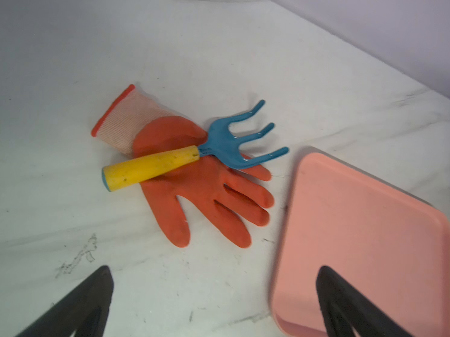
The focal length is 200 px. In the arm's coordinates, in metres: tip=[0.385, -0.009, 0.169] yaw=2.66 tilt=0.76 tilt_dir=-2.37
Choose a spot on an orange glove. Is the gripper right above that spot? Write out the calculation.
Orange glove: pixel (213, 185)
Where the gripper would land: (182, 243)
Gap right in the image ≈ 0.032 m
Gap up in the image ≈ 0.058 m
Image right, in the arm's axes = (cos(yaw), sin(yaw)) = (cos(2.66), sin(2.66)) = (-0.886, 0.463)
Image up, in the arm's axes = (-sin(yaw), cos(yaw)) = (-0.463, -0.886)
Move = gap right × image right + gap up × image up = 0.032 × (-0.886, 0.463) + 0.058 × (-0.463, -0.886) = (-0.055, -0.037) m
Goal = tip + move = (0.385, -0.009) + (-0.055, -0.037) = (0.330, -0.046) m
Distance to move = √((-0.055)² + (-0.037)²) = 0.066 m
Lined up (within 0.02 m)? 0.066 ≥ 0.02, so no
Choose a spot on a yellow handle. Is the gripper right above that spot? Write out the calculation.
Yellow handle: pixel (122, 174)
Where the gripper would land: (182, 243)
Gap right in the image ≈ -0.063 m
Gap up in the image ≈ 0.064 m
Image right, in the arm's axes = (cos(yaw), sin(yaw)) = (cos(2.66), sin(2.66)) = (-0.886, 0.463)
Image up, in the arm's axes = (-sin(yaw), cos(yaw)) = (-0.463, -0.886)
Move = gap right × image right + gap up × image up = -0.063 × (-0.886, 0.463) + 0.064 × (-0.463, -0.886) = (0.026, -0.086) m
Goal = tip + move = (0.385, -0.009) + (0.026, -0.086) = (0.411, -0.095) m
Distance to move = √(0.026² + (-0.086)²) = 0.090 m
Lined up (within 0.02 m)? 0.090 ≥ 0.02, so no
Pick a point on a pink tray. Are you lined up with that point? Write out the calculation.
Pink tray: pixel (359, 228)
Where the gripper would land: (182, 243)
Gap right in the image ≈ 0.260 m
Gap up in the image ≈ 0.008 m
Image right, in the arm's axes = (cos(yaw), sin(yaw)) = (cos(2.66), sin(2.66)) = (-0.886, 0.463)
Image up, in the arm's axes = (-sin(yaw), cos(yaw)) = (-0.463, -0.886)
Move = gap right × image right + gap up × image up = 0.260 × (-0.886, 0.463) + 0.008 × (-0.463, -0.886) = (-0.234, 0.113) m
Goal = tip + move = (0.385, -0.009) + (-0.234, 0.113) = (0.151, 0.104) m
Distance to move = √((-0.234)² + 0.113²) = 0.260 m
Lined up (within 0.02 m)? 0.260 ≥ 0.02, so no
